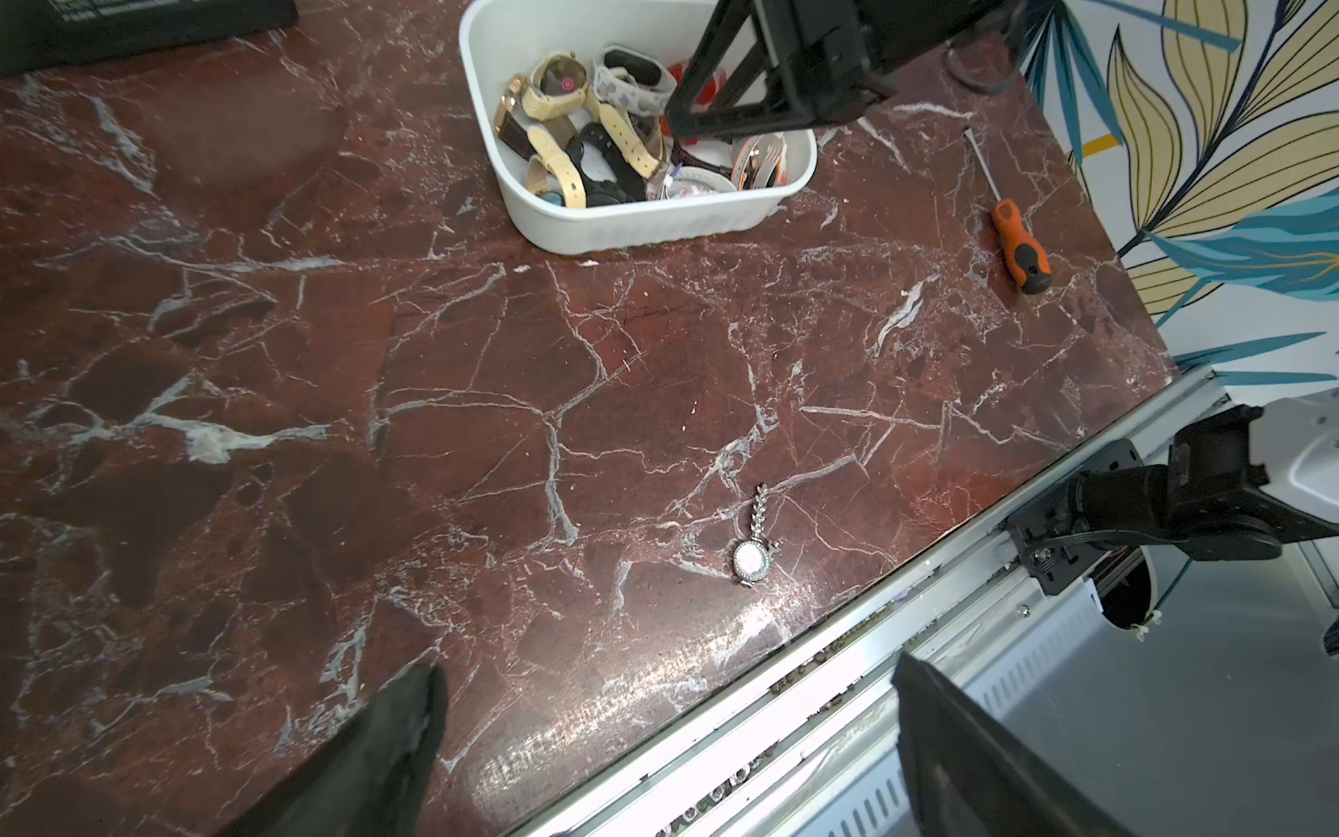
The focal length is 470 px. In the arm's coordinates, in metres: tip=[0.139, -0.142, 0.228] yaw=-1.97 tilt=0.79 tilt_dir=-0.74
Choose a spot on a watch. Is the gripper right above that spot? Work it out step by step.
Watch: at (750, 559)
Spot straight below the gripper: (556, 593)
Gap right in the image ≈ 0.132 m
Gap up in the image ≈ 0.019 m
Image right, in the arm's axes = (cos(yaw), sin(yaw)) = (cos(-1.97), sin(-1.97)) = (-0.389, -0.921)
Image up, in the arm's axes = (-sin(yaw), cos(yaw)) = (0.921, -0.389)
Move = gap right · image right + gap up · image up = 0.132 · (-0.389, -0.921) + 0.019 · (0.921, -0.389) = (-0.034, -0.129) m
New position = tip + move = (0.139, -0.142) + (-0.034, -0.129) = (0.105, -0.271) m
Length of the move = √((-0.034)² + (-0.129)²) = 0.133 m
Lined up (within 0.02 m)? 0.133 ≥ 0.02, so no
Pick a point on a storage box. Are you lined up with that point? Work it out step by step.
Storage box: at (616, 217)
Spot straight below the gripper: (556, 593)
Gap right in the image ≈ 0.017 m
Gap up in the image ≈ 0.217 m
Image right, in the arm's axes = (cos(yaw), sin(yaw)) = (cos(-1.97), sin(-1.97)) = (-0.389, -0.921)
Image up, in the arm's axes = (-sin(yaw), cos(yaw)) = (0.921, -0.389)
Move = gap right · image right + gap up · image up = 0.017 · (-0.389, -0.921) + 0.217 · (0.921, -0.389) = (0.193, -0.100) m
New position = tip + move = (0.139, -0.142) + (0.193, -0.100) = (0.332, -0.242) m
Length of the move = √(0.193² + (-0.100)²) = 0.217 m
Lined up (within 0.02 m)? 0.217 ≥ 0.02, so no
